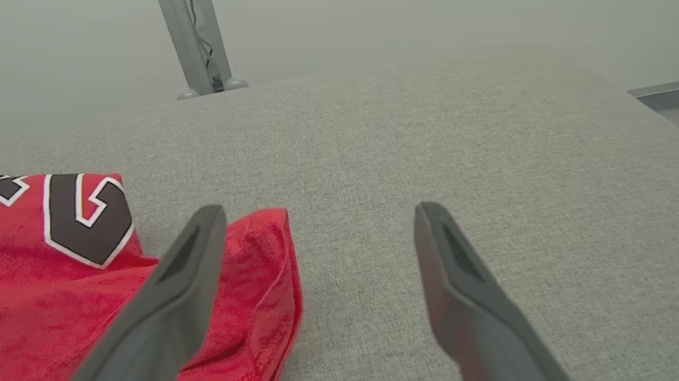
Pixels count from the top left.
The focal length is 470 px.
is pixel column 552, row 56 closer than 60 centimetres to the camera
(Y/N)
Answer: Y
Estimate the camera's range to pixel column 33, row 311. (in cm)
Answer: 19.1 centimetres
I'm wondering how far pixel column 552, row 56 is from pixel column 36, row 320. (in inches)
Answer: 17.2 inches
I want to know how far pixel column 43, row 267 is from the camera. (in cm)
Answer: 21.8 centimetres
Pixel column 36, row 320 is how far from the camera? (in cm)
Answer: 19.0 centimetres
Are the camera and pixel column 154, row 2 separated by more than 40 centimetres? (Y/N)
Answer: Y
